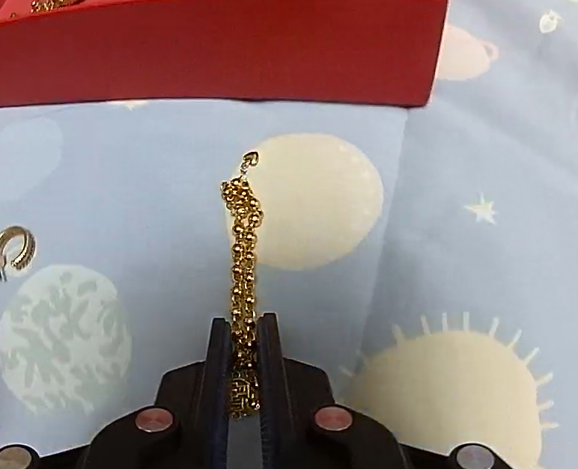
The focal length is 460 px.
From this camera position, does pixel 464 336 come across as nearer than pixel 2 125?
Yes

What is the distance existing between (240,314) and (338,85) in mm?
83

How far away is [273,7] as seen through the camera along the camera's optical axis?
0.406 ft

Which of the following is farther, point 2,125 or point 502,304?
point 2,125

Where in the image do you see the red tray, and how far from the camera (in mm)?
[168,55], 146 mm

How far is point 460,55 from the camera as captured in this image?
0.17 metres

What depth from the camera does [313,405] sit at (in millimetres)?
90

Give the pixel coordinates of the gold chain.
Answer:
(243, 250)

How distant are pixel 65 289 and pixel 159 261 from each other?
0.112 feet

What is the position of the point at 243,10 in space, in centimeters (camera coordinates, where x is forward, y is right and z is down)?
(12.6, -1.3, -6.7)

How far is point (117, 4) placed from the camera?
125 millimetres

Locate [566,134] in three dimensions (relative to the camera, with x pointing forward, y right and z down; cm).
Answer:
(14.7, 10.5, -3.5)

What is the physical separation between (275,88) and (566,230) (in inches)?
4.42

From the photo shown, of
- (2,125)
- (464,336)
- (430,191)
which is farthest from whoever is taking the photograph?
(2,125)

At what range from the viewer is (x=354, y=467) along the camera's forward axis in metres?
0.07

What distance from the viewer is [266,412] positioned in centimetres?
8.7

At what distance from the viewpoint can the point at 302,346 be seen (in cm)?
12.7

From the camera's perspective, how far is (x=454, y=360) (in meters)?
0.12

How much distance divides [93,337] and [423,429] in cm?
10.1
